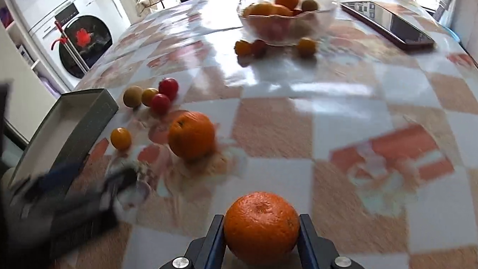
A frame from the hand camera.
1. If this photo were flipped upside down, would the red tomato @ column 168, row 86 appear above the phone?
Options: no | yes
yes
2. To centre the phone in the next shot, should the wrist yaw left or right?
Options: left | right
right
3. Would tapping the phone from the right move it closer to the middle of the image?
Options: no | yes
yes
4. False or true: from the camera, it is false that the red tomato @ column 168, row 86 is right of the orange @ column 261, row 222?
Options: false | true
true
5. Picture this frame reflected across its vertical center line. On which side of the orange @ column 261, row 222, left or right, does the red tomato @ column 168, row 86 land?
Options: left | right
right
